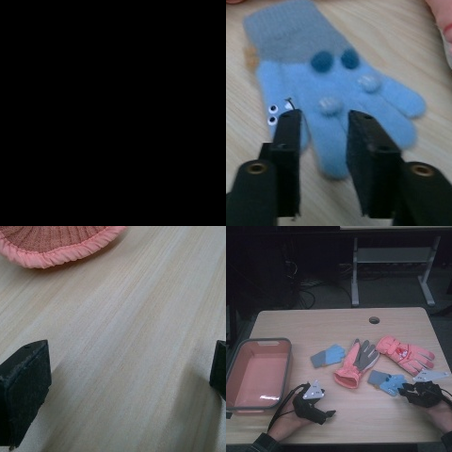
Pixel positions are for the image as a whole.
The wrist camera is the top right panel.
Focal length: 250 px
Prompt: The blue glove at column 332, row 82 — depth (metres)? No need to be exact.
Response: 0.16

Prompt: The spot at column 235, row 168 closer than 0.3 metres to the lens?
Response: yes

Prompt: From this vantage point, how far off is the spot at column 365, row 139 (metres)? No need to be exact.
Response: 0.08

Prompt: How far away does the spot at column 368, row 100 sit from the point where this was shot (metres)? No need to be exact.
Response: 0.15

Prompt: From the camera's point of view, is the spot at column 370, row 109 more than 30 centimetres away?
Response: no

